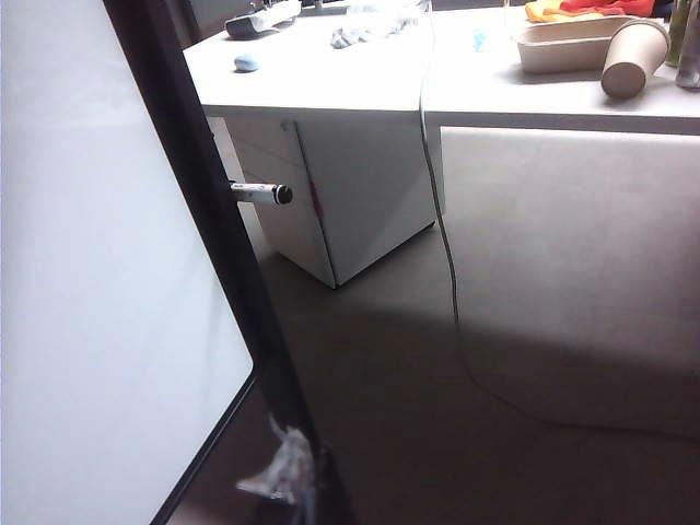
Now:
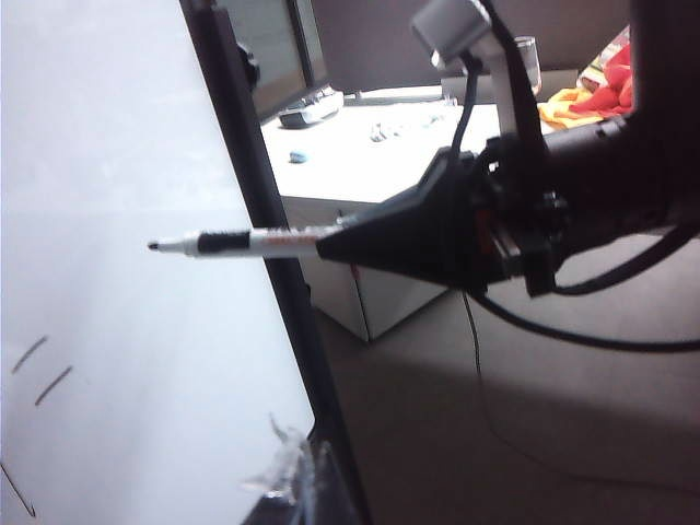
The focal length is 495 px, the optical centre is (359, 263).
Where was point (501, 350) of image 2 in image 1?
[477, 293]
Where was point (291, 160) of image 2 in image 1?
[237, 69]
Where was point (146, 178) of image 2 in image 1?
out of view
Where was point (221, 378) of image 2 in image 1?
[86, 299]
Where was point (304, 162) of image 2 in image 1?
[253, 71]
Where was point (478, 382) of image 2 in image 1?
[455, 328]
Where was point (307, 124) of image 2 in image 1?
[258, 33]
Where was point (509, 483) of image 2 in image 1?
[485, 432]
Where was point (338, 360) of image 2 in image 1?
[302, 308]
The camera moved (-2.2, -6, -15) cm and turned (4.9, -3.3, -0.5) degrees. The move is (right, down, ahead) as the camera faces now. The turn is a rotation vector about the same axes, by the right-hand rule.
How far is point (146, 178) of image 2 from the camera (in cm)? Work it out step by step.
Match in image 1: out of view, so can't triangulate
Depth ≈ 36.8 cm
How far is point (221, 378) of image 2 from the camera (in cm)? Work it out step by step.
Match in image 1: (86, 299)
Lens distortion: small
Corrected for the turn = (86, 299) rotated by (-4.9, 3.3, 0.5) degrees = (119, 338)
Shift in x = 119 - 221 = -102 px
Pixels from centre = 119 - 359 = -240 px
Depth = (focal length × move right - pixels from centre × move ahead) / shift = (495 × (-2.2) - (-240) × (-15)) / (-102) = (-1089 - 3600) / (-102) = -4689 / (-102) = 46.0 cm
